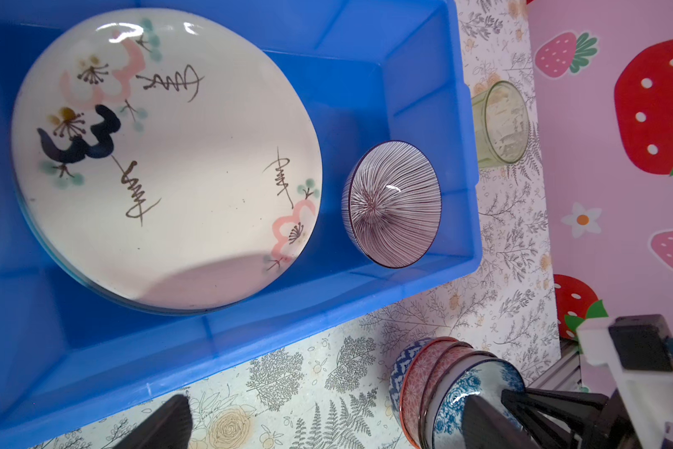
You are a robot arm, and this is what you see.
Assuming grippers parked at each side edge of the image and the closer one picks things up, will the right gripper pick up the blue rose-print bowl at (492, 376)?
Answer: yes
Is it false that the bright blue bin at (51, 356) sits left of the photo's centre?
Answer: no
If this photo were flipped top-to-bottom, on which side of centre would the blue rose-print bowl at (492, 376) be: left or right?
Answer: right
